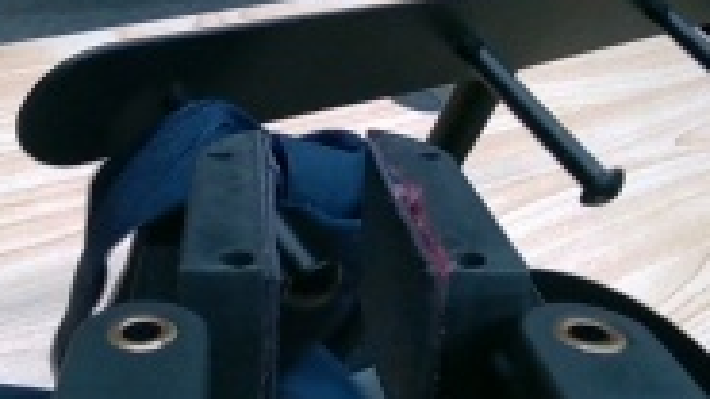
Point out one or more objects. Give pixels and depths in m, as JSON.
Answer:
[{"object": "blue strap", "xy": [163, 166], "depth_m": 0.104}]

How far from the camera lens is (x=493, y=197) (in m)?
0.42

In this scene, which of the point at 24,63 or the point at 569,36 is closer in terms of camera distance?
the point at 569,36

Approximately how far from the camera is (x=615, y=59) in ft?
1.78

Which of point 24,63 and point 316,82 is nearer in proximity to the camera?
point 316,82

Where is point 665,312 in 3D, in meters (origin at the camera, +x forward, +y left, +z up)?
(0.406, -0.139, -0.051)

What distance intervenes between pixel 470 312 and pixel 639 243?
0.38m

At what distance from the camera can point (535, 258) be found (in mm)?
402

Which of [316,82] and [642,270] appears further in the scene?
[642,270]

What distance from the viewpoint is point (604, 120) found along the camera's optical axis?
49.4cm

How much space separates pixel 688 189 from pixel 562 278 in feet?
0.51

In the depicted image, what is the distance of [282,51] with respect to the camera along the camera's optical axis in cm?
13.5

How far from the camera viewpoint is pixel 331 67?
146mm

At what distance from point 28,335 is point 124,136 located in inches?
8.23

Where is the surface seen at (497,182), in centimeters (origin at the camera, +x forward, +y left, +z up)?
(43.2, -6.9, 0.9)

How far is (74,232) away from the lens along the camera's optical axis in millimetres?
331

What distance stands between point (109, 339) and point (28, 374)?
0.807 feet

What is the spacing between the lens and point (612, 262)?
0.42 metres
